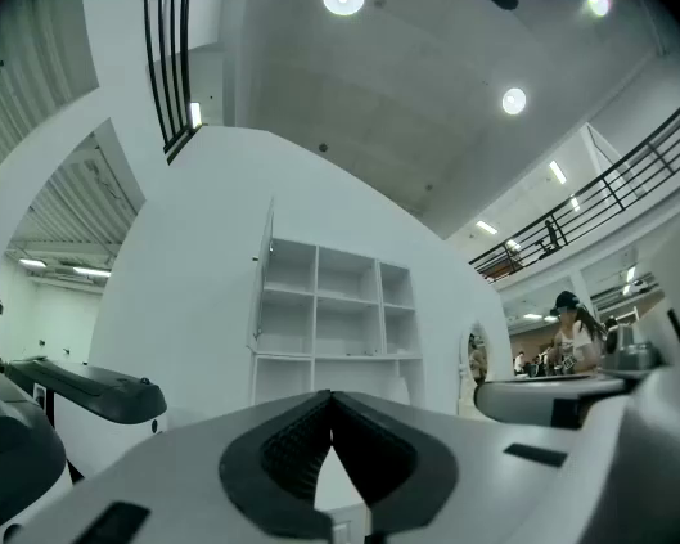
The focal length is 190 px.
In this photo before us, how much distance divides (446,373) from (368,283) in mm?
1027

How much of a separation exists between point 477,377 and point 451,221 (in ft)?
15.543

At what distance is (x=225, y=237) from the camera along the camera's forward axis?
1.214 m

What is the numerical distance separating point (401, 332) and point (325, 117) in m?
4.786

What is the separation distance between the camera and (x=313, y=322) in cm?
91.5

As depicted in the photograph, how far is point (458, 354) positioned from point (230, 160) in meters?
2.741

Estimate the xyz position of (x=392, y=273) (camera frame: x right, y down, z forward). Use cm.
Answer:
(37.4, 0.6, 136.1)

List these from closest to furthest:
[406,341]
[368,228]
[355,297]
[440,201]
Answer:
[406,341], [355,297], [368,228], [440,201]

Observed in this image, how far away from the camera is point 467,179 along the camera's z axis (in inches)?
177.23

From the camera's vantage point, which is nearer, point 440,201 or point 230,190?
point 230,190

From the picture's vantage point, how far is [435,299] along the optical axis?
1.663m

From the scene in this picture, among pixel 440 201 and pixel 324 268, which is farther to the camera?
pixel 440 201

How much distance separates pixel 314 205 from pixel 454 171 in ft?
16.759

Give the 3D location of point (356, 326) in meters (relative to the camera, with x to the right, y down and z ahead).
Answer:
(0.113, 0.358, 1.254)

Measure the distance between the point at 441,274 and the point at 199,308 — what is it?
2.051 meters

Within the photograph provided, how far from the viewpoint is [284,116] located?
12.381 ft

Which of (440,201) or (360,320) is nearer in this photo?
(360,320)

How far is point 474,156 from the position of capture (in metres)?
4.170

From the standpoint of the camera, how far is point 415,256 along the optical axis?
181.2cm

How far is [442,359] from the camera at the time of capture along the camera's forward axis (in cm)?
140.8

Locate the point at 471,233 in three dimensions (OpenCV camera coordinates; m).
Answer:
(3.990, -1.247, 5.366)

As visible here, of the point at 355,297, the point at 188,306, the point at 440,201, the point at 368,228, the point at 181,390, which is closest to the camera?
the point at 181,390

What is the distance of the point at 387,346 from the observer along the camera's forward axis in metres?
1.207
